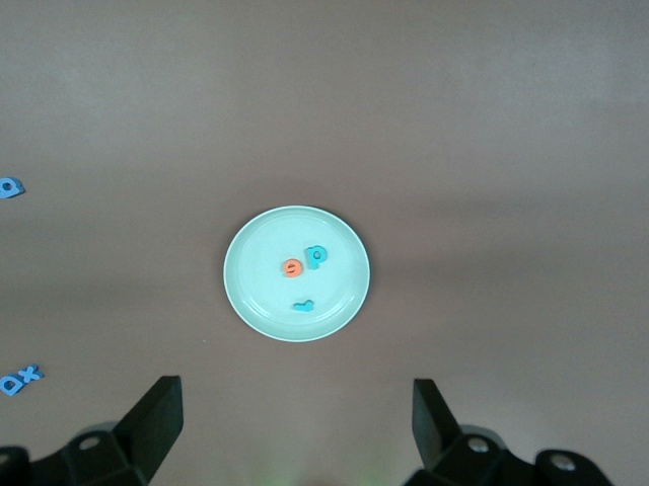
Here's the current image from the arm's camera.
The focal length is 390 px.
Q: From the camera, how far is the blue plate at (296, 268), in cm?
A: Roughly 55.1 cm.
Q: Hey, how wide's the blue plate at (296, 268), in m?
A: Roughly 0.198 m.
